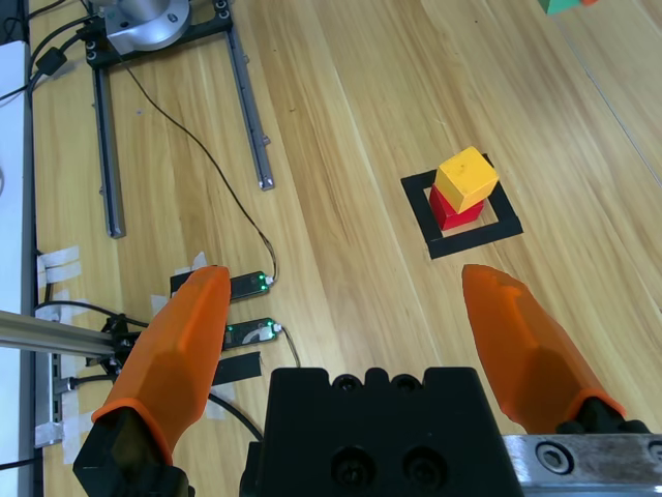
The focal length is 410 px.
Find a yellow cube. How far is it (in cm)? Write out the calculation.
Location: (468, 178)
Opposite edges: (444, 195), (488, 162)
Apparent size = sqrt((488 - 444)^2 + (195 - 162)^2) = 55 px
Real size: about 4.9 cm
Depth = focal length * real size / apparent size = 410 * 4.9 / 55 = 36.5 cm
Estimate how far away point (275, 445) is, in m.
0.068
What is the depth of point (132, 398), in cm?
8.5
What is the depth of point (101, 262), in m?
0.475
